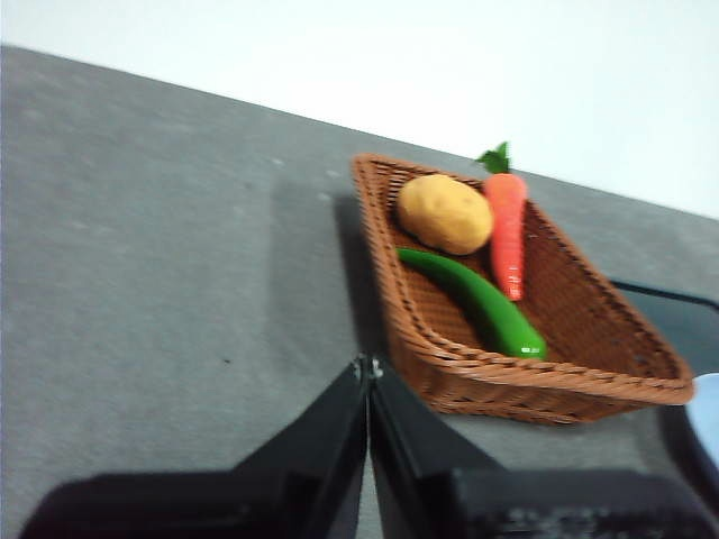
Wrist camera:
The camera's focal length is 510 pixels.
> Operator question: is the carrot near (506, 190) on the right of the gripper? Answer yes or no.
Yes
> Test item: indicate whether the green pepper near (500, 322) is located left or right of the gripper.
Right, that's it.
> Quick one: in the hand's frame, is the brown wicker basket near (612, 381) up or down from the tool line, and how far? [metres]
Go 0.09m down.
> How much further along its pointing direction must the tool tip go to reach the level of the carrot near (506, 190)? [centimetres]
Approx. 36cm.
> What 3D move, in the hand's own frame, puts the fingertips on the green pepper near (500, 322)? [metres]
Shift 0.09m right, 0.08m down and 0.19m forward.
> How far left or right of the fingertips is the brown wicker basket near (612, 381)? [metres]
0.14m right or so.
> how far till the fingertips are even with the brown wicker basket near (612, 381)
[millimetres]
Around 129mm forward.
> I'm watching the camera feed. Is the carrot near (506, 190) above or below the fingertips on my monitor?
The carrot near (506, 190) appears above the fingertips in the shot.
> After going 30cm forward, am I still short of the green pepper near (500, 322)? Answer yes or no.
No
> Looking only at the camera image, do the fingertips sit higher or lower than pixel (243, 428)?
The fingertips are higher in the camera image.
